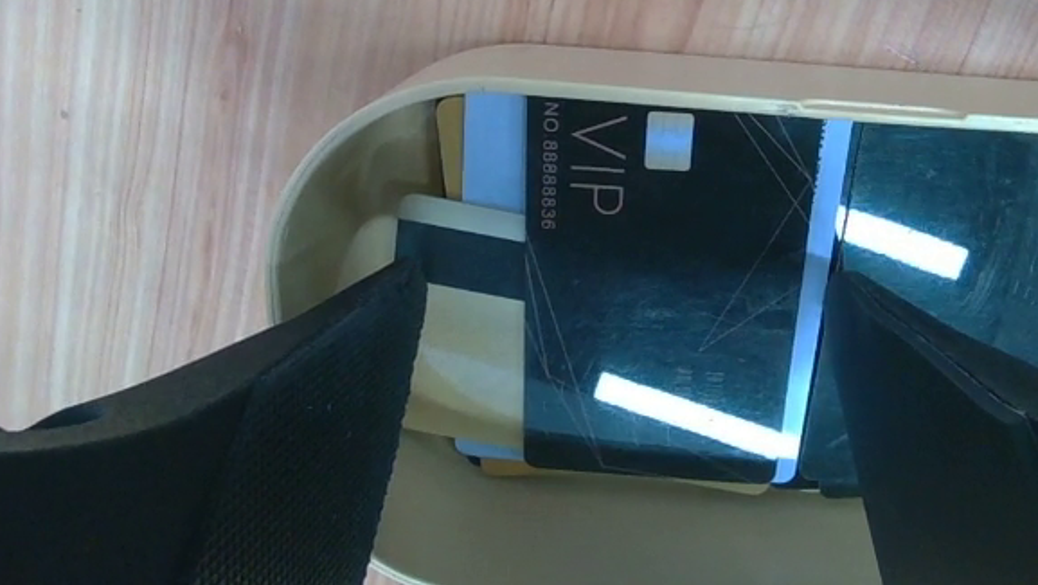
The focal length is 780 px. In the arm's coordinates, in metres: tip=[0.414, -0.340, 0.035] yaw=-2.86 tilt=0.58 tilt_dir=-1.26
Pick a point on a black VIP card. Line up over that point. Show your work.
Black VIP card: pixel (668, 189)
Spot straight below the gripper: (623, 273)
Offset right in the picture ~ 0.008 m
Offset up in the picture ~ 0.017 m
Picture right, in the arm's axes = (cos(yaw), sin(yaw)) = (cos(-2.86), sin(-2.86)) = (-0.961, -0.278)
Picture up, in the arm's axes = (-sin(yaw), cos(yaw)) = (0.278, -0.961)
Move = offset right * picture right + offset up * picture up = 0.008 * (-0.961, -0.278) + 0.017 * (0.278, -0.961) = (-0.003, -0.019) m
New position = tip + move = (0.414, -0.340) + (-0.003, -0.019) = (0.411, -0.359) m
Distance to move = sqrt((-0.003)**2 + (-0.019)**2) = 0.019 m
Lined up before moving (within 0.02 m)? 0.019 < 0.02, so yes
